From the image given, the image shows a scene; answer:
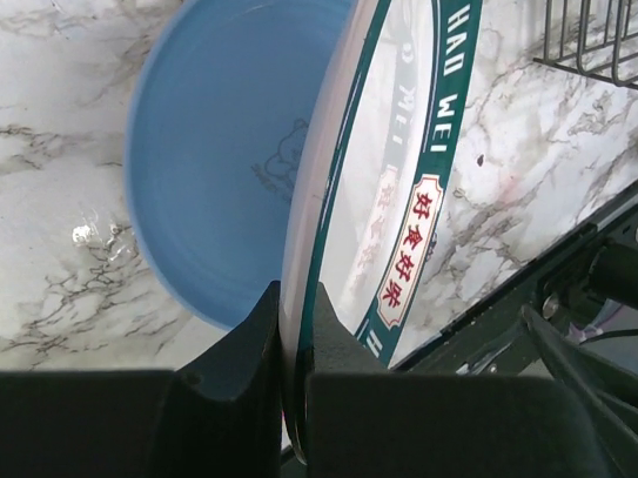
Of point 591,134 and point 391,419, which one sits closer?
point 391,419

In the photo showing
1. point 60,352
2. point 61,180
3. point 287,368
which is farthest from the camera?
point 60,352

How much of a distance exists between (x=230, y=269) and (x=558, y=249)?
38.6 centimetres

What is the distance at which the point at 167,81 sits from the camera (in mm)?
194

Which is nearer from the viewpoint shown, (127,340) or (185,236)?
(185,236)

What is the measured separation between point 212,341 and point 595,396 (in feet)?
0.69

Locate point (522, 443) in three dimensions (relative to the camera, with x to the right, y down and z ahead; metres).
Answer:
(0.014, 0.014, 0.031)

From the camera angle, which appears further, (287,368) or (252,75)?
(252,75)

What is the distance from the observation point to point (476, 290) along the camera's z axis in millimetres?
433

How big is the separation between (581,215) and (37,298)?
50.2 centimetres

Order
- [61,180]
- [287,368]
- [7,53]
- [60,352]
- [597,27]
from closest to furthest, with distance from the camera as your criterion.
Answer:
[287,368]
[7,53]
[61,180]
[60,352]
[597,27]

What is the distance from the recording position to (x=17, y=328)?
0.23 m

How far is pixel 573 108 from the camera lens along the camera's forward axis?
0.42 meters

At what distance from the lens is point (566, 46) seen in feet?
1.27

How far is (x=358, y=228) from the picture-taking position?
0.19 m

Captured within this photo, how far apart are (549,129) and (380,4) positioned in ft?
1.25

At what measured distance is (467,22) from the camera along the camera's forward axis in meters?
0.20

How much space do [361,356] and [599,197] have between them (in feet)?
1.69

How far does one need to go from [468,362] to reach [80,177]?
39.1 centimetres

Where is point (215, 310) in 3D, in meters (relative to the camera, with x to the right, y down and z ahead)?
(-0.053, 0.037, 0.236)

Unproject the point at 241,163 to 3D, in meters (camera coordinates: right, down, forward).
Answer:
(-0.041, -0.039, 0.240)

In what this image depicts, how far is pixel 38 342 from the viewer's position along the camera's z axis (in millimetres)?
237

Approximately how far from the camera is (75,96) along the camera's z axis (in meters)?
0.21
